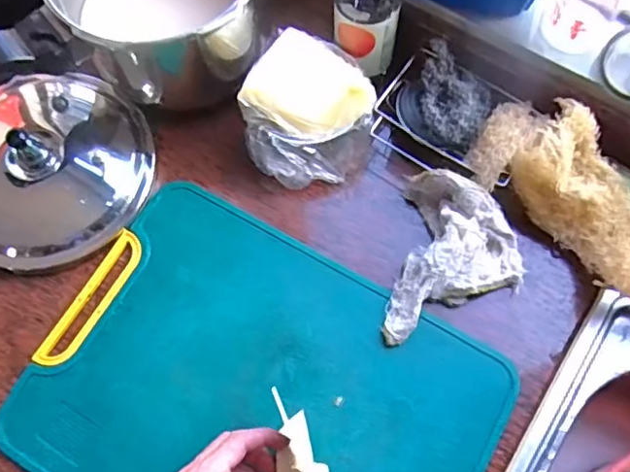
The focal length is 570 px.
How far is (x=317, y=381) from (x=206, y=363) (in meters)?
0.105

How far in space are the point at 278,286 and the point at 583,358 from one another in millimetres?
296

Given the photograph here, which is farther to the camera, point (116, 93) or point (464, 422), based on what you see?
point (116, 93)

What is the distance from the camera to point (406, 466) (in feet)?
1.623

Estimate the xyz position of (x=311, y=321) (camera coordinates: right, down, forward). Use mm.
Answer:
(-4, 80, 532)

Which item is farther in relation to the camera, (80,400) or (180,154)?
(180,154)

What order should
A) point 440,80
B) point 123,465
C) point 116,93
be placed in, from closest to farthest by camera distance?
point 123,465 → point 440,80 → point 116,93

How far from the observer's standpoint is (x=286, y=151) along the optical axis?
0.544 m

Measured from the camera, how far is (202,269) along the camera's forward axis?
21.70 inches

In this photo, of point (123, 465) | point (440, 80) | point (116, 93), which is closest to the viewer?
point (123, 465)

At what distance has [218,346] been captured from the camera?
0.529 m

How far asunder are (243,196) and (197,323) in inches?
5.47

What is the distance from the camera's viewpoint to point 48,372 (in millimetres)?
530

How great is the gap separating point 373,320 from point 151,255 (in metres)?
0.227

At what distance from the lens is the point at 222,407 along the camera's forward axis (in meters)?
0.515

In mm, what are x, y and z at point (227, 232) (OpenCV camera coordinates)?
(-87, -3, 561)

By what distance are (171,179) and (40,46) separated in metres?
0.172

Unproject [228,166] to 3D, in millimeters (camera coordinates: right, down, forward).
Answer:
(-93, -74, 606)

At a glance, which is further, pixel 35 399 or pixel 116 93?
pixel 116 93

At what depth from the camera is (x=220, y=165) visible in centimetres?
60.7

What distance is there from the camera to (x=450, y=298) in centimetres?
53.3

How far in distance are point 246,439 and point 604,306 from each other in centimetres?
36.3

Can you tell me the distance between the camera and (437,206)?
559 mm
